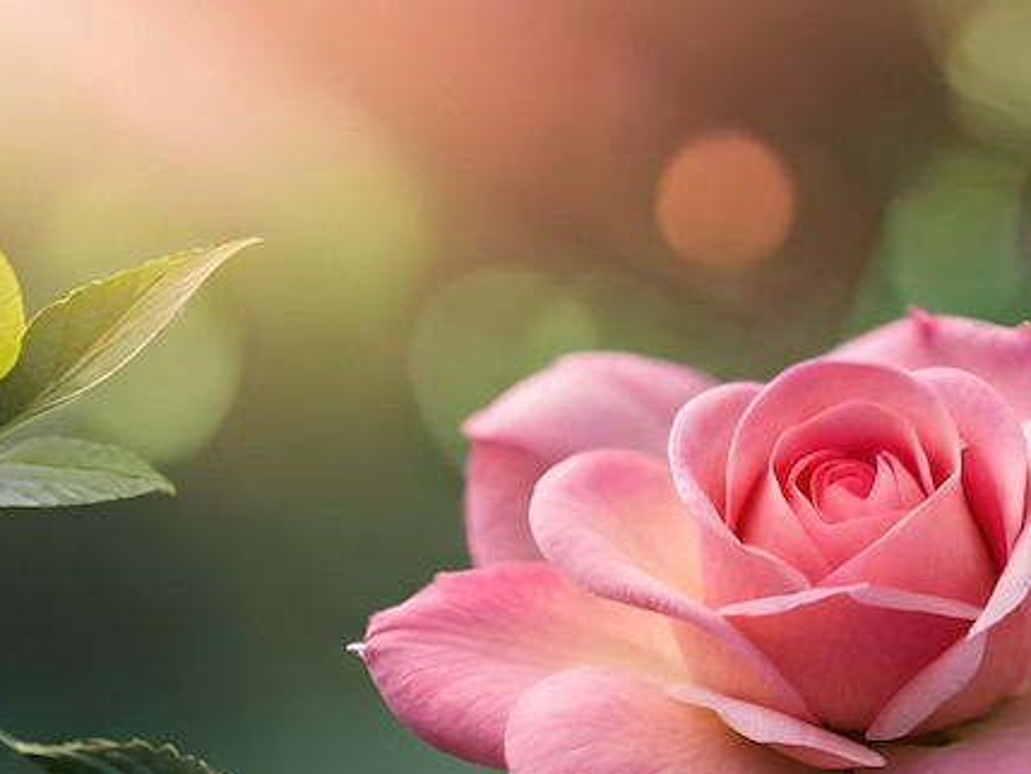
**How far from the camera would you say the rose center bud is, in mm? Format: JSON**
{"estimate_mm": 242}

